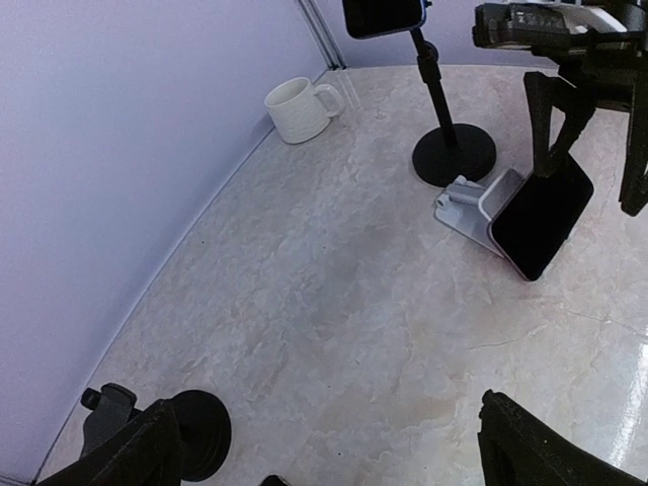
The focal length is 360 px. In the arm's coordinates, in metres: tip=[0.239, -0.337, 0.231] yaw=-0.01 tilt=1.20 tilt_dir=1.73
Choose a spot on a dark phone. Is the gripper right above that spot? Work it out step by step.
Dark phone: at (534, 225)
Spot straight below the gripper: (436, 464)
Error right in the image ≈ 0.135 m
Error up in the image ≈ 0.181 m
Image right, in the arm's axes = (cos(yaw), sin(yaw)) = (cos(-0.01), sin(-0.01)) = (1.000, -0.010)
Image up, in the arm's axes = (-sin(yaw), cos(yaw)) = (0.010, 1.000)
Move = error right · image right + error up · image up = 0.135 · (1.000, -0.010) + 0.181 · (0.010, 1.000) = (0.137, 0.180) m
Goal = tip + move = (0.239, -0.337) + (0.137, 0.180) = (0.376, -0.157) m
Distance to move = √(0.137² + 0.180²) = 0.226 m
Lined up (within 0.02 m)? 0.226 ≥ 0.02, so no
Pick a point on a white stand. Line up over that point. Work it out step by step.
White stand: at (469, 205)
Spot straight below the gripper: (436, 464)
Error right in the image ≈ 0.085 m
Error up in the image ≈ 0.251 m
Image right, in the arm's axes = (cos(yaw), sin(yaw)) = (cos(-0.01), sin(-0.01)) = (1.000, -0.010)
Image up, in the arm's axes = (-sin(yaw), cos(yaw)) = (0.010, 1.000)
Move = error right · image right + error up · image up = 0.085 · (1.000, -0.010) + 0.251 · (0.010, 1.000) = (0.088, 0.250) m
Goal = tip + move = (0.239, -0.337) + (0.088, 0.250) = (0.327, -0.087) m
Distance to move = √(0.088² + 0.250²) = 0.265 m
Lined up before the move (within 0.02 m)? 0.265 ≥ 0.02, so no
